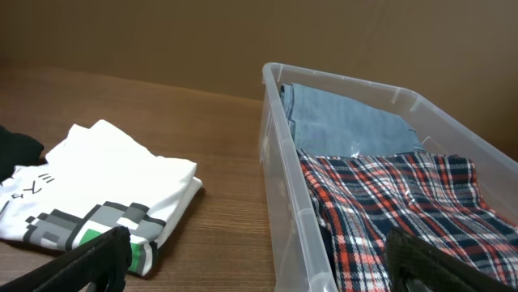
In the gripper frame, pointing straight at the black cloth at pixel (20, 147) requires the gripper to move down.
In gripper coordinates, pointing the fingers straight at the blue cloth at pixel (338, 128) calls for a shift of 4.5 in right and 2.7 in down.
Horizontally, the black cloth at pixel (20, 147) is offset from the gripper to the left.
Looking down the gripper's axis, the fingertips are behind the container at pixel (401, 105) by 14.5 in.
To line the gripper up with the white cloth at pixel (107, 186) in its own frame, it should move 6.3 in left and 3.4 in down.
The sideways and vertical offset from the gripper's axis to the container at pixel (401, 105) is 9.7 in right and 2.5 in down.
